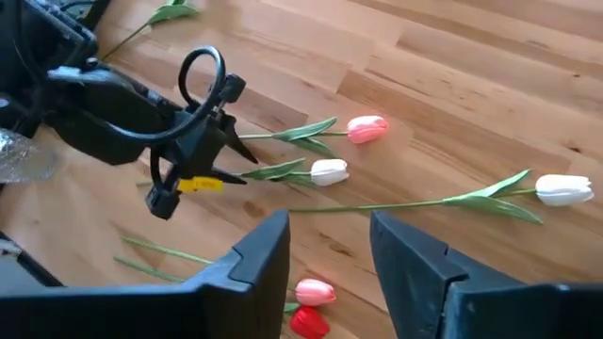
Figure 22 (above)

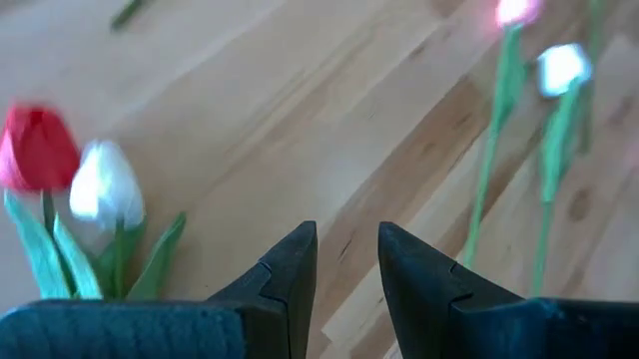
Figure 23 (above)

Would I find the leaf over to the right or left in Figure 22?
right
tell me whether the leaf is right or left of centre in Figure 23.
left
